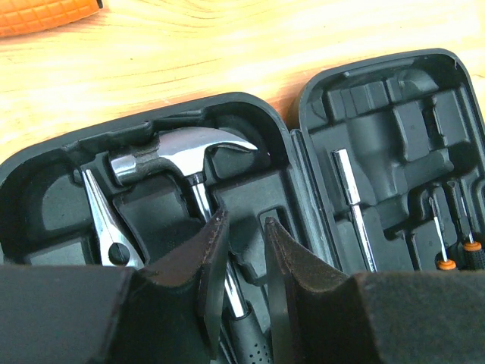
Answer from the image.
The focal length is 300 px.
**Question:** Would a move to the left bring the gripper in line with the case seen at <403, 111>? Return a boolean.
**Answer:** false

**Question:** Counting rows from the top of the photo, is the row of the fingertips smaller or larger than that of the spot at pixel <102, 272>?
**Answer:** smaller

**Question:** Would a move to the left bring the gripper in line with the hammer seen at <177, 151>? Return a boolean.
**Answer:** true

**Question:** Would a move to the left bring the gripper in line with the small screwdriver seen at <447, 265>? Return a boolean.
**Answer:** false

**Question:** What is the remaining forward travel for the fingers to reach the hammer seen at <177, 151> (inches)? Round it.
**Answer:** 1 inch

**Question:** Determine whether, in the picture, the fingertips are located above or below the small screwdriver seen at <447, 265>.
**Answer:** above

